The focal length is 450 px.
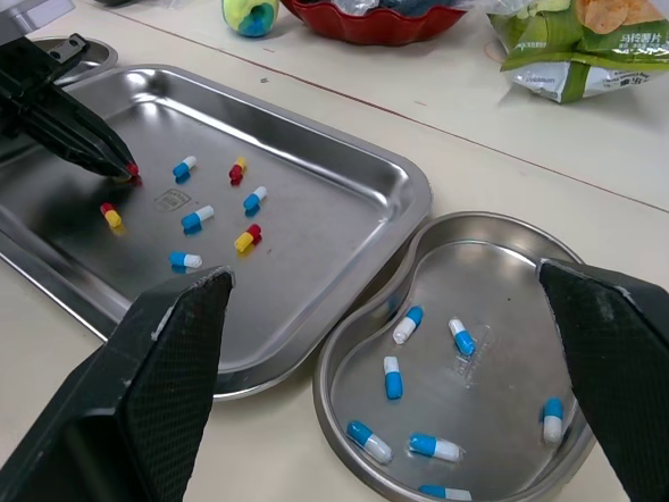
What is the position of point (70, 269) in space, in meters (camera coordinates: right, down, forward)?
(-0.152, 0.011, 0.256)

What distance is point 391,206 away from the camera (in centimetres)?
29.7

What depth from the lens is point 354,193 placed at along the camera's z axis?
1.023ft

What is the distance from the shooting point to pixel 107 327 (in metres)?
0.196

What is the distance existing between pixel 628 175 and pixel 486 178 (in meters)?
0.114

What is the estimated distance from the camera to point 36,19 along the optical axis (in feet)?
0.760

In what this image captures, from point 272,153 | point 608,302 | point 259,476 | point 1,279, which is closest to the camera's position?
point 608,302

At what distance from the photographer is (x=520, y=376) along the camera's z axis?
0.214 m

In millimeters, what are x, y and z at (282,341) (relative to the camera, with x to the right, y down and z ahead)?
(-26, 45, 221)

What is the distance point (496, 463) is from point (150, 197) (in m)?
0.261

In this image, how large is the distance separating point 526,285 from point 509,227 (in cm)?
3.6

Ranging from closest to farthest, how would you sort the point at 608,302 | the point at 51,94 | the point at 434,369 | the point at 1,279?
1. the point at 608,302
2. the point at 434,369
3. the point at 1,279
4. the point at 51,94

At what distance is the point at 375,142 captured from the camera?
13.99 inches

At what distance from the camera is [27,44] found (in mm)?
270

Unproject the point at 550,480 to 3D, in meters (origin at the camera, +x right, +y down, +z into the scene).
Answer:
(0.081, 0.086, 0.162)

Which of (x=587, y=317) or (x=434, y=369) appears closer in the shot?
(x=587, y=317)

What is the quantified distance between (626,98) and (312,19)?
0.328m

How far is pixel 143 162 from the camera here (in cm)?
33.1

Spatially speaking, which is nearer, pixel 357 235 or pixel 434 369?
pixel 434 369

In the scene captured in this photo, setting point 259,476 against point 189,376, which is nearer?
point 189,376

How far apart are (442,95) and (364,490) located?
35.1 cm

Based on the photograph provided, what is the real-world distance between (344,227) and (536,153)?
0.586 feet

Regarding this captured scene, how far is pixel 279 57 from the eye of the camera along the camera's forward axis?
0.464 meters
